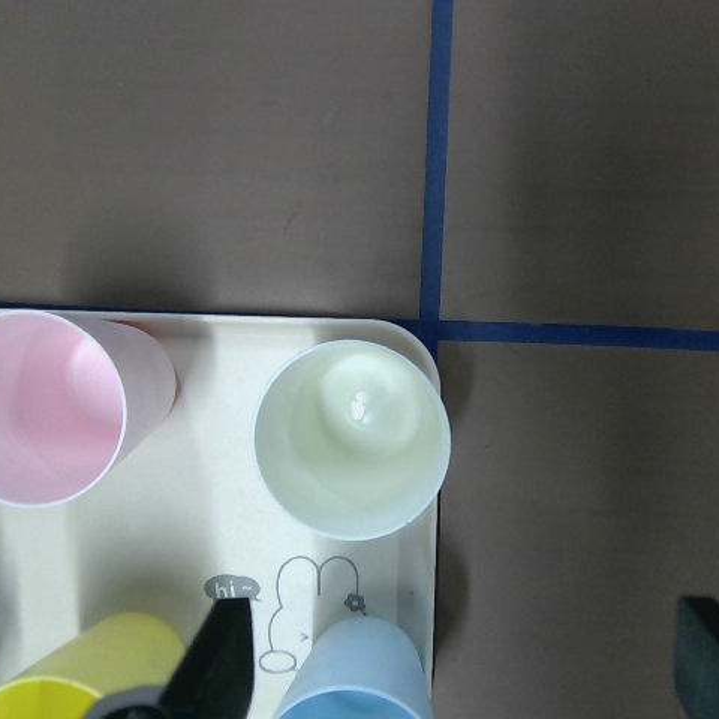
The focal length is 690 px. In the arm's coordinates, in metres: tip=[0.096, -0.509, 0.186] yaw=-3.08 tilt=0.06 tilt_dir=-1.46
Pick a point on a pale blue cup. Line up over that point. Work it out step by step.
Pale blue cup: at (361, 673)
Spot straight below the gripper: (446, 453)
Gap right in the picture ~ -0.039 m
Gap up in the picture ~ -0.080 m
Picture right, in the arm's axes = (cos(yaw), sin(yaw)) = (cos(-3.08), sin(-3.08)) = (-0.998, -0.062)
Picture up, in the arm's axes = (-sin(yaw), cos(yaw)) = (0.062, -0.998)
Move = gap right * picture right + gap up * picture up = -0.039 * (-0.998, -0.062) + (-0.080) * (0.062, -0.998) = (0.034, 0.082) m
New position = tip + move = (0.096, -0.509) + (0.034, 0.082) = (0.130, -0.427) m
Length of the move = sqrt(0.034**2 + 0.082**2) = 0.089 m
Lined up already (within 0.02 m)? 0.089 >= 0.02, so no
